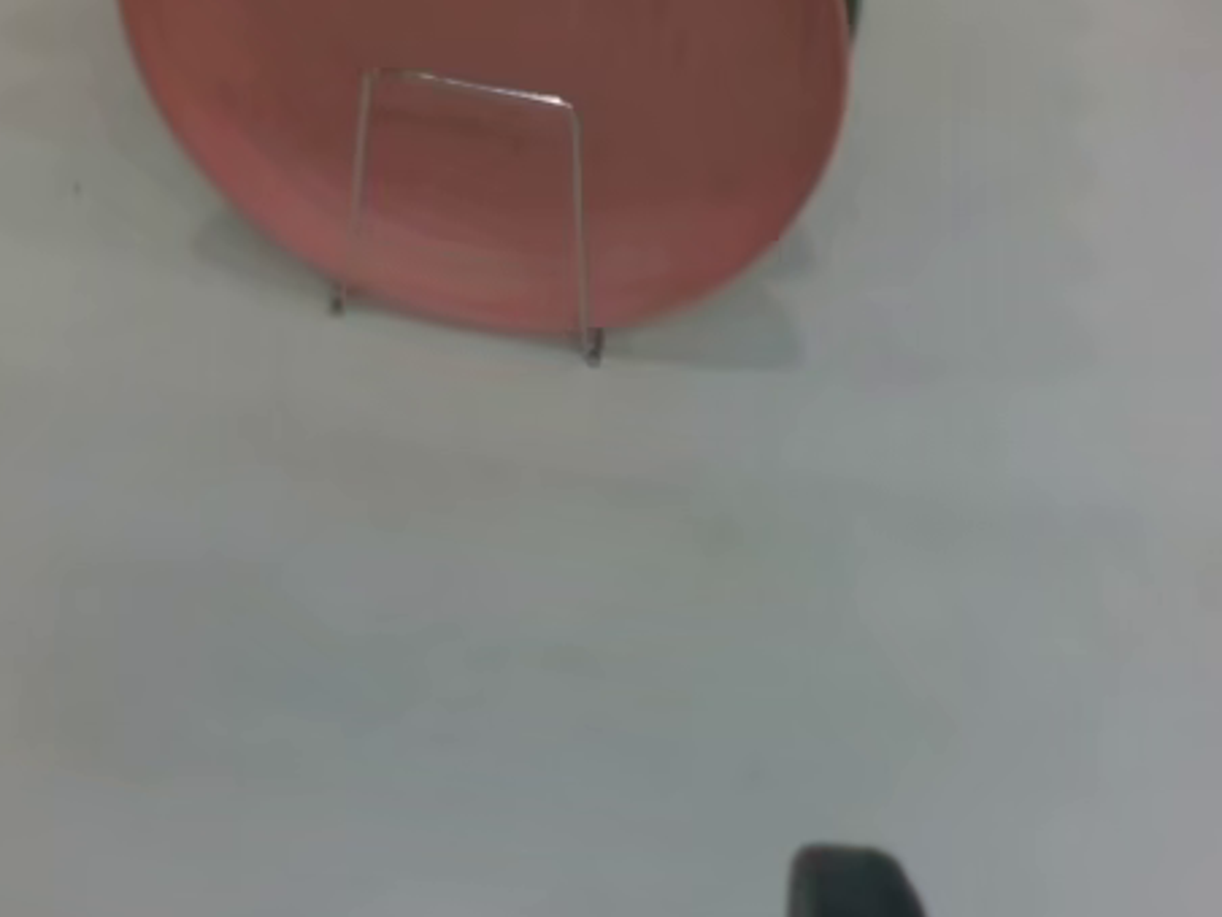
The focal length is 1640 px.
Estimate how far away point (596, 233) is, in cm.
52.2
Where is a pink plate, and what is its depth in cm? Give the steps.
Location: (677, 14)
Edge pixels: (166, 113), (842, 113)
Span in the image = 842 - 166 = 676 px
Actual span: about 20.5 cm
Distance from the camera = focal length * actual span / span in the image = 1640 * 20.5 / 676 = 49.7 cm
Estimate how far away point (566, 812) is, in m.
0.45
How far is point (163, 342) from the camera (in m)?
0.53
